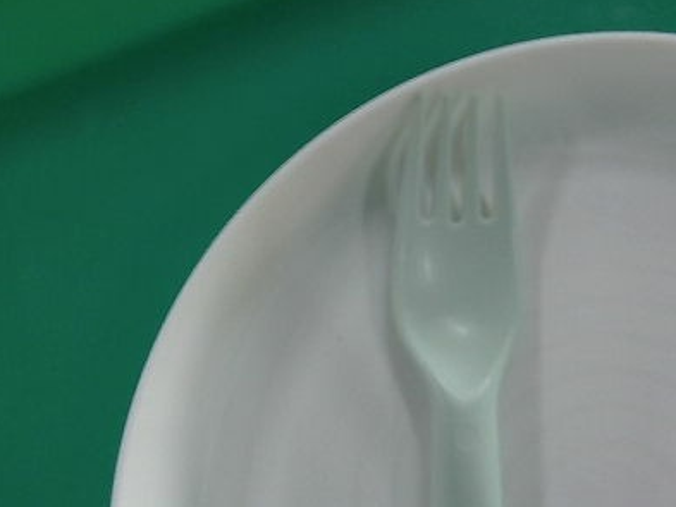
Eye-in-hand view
Q: Does the gap between the lens and the surface at (582, 114) exceed 30 centimeters? Reply YES or NO.
A: NO
Q: The surface at (573, 286) is less than 9.5 centimeters from camera, true? Reply YES or NO.
A: NO
Q: depth of the surface at (193, 78)
(Unit: cm)
A: Approx. 17.1 centimeters
Q: camera to the surface at (403, 2) distance pls
(Unit: cm)
A: Approx. 16.9 centimeters
Q: How far is the surface at (442, 2) to the surface at (573, 286) (cm)?
A: Approx. 6.6 centimeters
Q: Estimate the distance from the camera to the surface at (535, 368). (Unit: cm)
A: Approx. 15.3 centimeters
Q: What is the direct line distance between the surface at (336, 69) and the surface at (582, 114) (cm)?
A: Approx. 5.2 centimeters
